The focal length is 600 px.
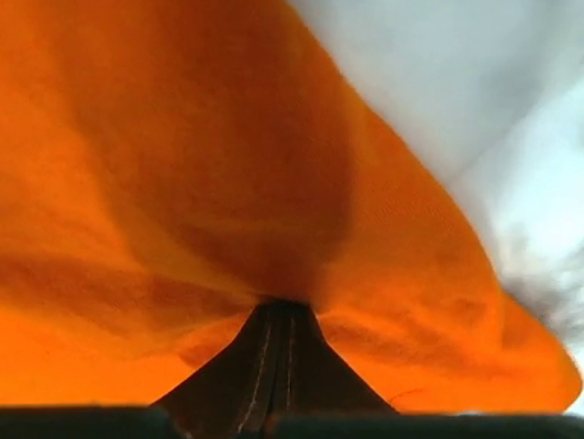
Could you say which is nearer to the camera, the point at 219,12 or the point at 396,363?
the point at 219,12

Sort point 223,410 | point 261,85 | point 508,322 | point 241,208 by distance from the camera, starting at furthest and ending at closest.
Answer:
point 508,322
point 241,208
point 261,85
point 223,410

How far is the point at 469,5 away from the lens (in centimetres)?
8.8

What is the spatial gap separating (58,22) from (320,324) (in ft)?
0.30

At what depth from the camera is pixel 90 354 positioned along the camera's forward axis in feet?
0.55

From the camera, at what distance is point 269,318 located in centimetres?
12.1

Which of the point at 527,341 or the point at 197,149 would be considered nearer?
the point at 197,149

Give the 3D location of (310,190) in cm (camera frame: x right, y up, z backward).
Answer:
(0.4, 0.6, -11.5)

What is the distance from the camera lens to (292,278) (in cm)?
13.6

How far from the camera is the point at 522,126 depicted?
0.11 meters

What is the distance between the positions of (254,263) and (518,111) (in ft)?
0.20

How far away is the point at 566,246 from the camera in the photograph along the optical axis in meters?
0.14

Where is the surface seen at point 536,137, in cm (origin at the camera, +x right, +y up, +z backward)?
(4.6, 1.5, -11.0)

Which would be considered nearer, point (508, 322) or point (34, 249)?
point (34, 249)

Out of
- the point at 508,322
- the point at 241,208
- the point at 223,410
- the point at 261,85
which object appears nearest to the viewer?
the point at 223,410

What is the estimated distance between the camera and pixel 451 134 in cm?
10.9

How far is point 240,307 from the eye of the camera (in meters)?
0.15

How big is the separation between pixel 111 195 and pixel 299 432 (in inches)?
3.68

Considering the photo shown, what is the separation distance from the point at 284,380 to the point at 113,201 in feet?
0.17

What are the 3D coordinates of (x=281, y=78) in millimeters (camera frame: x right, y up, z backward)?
(-2, 23, -97)

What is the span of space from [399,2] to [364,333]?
0.10 meters

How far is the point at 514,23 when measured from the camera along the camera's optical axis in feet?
0.30
